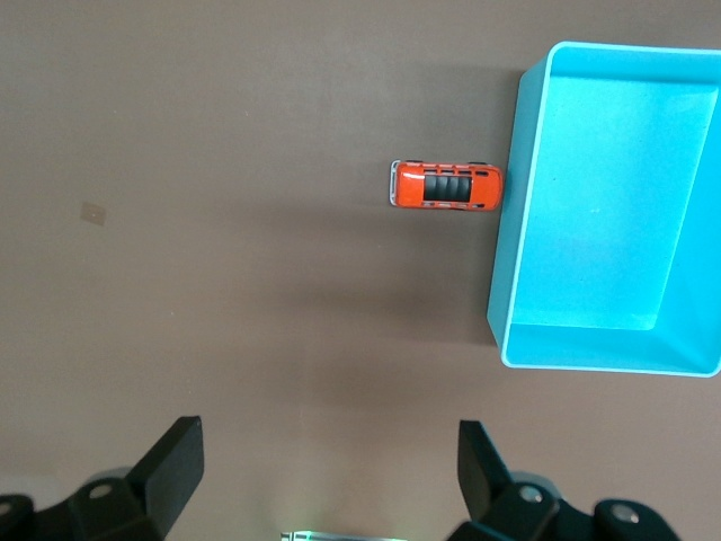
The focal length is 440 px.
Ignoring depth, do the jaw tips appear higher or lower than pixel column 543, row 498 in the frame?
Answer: Higher.
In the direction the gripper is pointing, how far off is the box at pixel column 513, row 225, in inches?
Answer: 12.1
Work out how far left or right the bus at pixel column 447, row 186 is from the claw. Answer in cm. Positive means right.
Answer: +10.4
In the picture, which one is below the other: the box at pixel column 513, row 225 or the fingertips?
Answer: The fingertips.
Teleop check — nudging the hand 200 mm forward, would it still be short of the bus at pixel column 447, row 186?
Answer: Yes.
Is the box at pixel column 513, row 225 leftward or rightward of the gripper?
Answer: right
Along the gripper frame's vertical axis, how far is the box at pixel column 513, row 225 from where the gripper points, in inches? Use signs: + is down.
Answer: -2.9
